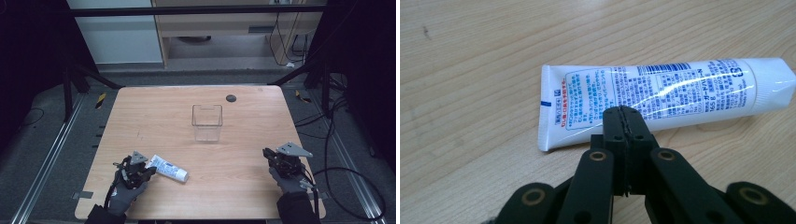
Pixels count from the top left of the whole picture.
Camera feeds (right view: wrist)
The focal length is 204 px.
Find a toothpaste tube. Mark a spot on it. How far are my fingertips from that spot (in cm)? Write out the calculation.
Where the fingertips would meet: pixel (615, 125), depth ≈ 11.4 cm
Toothpaste tube: pixel (661, 100), depth ≈ 12.5 cm
Ahead = object depth - fingertip depth = 12.5 - 11.4 = 1.1 cm
Right of the fingertips ≈ 2.9 cm
Down from the fingertips ≈ -1.5 cm
Straight-line distance = √(ahead² + right² + down²) = √(1.1² + 2.9² + (-1.5)²) = 3.4 cm
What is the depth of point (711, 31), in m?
0.183
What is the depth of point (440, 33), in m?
0.161
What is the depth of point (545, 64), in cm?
15.5
